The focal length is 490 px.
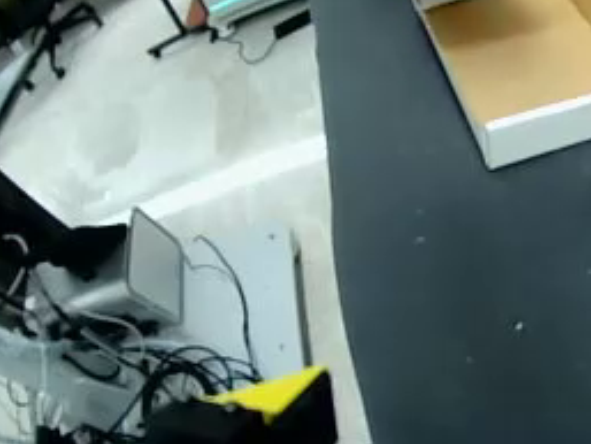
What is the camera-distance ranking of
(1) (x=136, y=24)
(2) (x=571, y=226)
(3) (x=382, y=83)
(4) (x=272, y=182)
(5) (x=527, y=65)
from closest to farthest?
(2) (x=571, y=226), (5) (x=527, y=65), (3) (x=382, y=83), (4) (x=272, y=182), (1) (x=136, y=24)

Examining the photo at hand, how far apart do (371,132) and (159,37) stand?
7.040ft

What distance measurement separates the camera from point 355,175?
35.3 centimetres

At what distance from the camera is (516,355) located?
0.809 feet

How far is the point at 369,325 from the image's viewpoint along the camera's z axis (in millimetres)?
295

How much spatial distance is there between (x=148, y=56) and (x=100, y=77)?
339 millimetres

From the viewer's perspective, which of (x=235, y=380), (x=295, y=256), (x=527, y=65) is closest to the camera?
(x=527, y=65)

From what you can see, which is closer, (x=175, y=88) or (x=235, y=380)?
(x=235, y=380)

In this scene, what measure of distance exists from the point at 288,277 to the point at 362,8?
0.757m

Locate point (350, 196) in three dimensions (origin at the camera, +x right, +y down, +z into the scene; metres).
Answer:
(0.040, -0.018, 0.345)

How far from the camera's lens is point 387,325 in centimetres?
28.9

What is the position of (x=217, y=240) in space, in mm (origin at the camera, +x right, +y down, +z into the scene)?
(-211, 49, 1272)

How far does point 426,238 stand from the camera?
0.305 metres

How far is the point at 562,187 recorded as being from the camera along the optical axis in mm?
279

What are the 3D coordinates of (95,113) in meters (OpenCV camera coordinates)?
(-0.985, -0.457, 2.106)

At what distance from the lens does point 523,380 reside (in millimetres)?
238

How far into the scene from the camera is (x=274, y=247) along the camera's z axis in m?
1.181

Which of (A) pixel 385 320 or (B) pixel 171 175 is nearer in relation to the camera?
(A) pixel 385 320

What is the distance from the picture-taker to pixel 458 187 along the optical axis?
312 millimetres

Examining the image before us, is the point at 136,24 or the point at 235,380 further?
the point at 136,24

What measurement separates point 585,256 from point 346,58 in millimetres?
274

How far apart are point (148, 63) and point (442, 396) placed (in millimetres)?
2178

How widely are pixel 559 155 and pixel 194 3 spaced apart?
218.1cm
